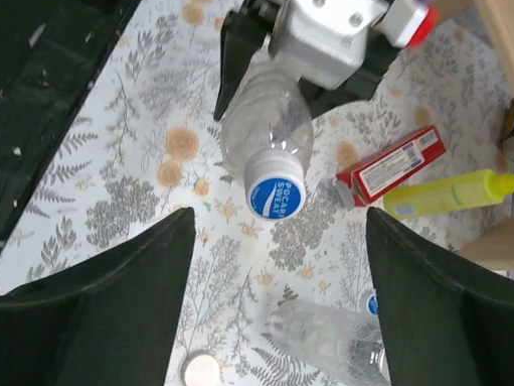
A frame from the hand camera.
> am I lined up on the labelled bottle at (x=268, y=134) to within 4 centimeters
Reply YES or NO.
YES.
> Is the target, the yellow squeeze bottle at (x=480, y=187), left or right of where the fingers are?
Right.
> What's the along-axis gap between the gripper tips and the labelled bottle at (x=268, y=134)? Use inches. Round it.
3 inches.
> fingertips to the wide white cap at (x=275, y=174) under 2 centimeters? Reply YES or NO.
NO.
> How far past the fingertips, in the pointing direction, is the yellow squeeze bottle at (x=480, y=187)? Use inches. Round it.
7 inches.
